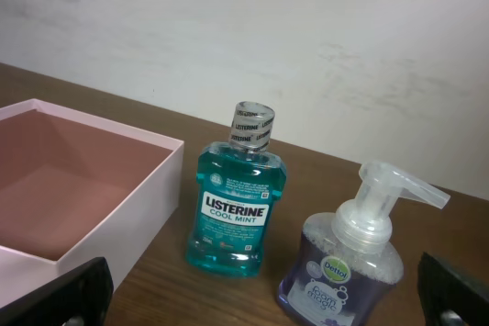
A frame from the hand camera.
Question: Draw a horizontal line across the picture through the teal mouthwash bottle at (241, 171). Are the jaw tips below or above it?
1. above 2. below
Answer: 2

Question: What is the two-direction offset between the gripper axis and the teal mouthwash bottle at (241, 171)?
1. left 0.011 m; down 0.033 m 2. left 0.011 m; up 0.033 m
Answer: 1

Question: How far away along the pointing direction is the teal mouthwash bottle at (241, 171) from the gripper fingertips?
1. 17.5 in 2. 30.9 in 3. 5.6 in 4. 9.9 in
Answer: 3

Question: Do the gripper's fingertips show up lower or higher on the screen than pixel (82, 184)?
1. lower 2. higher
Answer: 1

